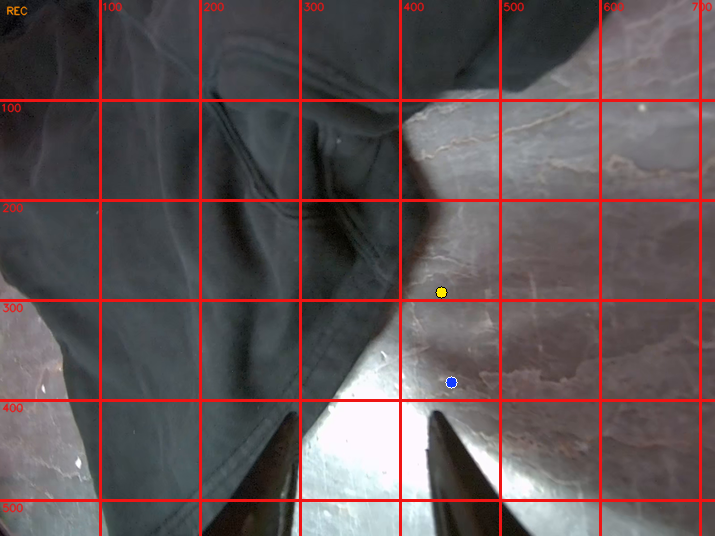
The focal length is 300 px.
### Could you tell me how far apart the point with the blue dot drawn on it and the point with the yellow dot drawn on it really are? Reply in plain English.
I'd say 3.3 centimetres.

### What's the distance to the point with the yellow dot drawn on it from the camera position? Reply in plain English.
Estimated at 12.2 centimetres.

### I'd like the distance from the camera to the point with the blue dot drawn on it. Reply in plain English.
12.1 centimetres, roughly.

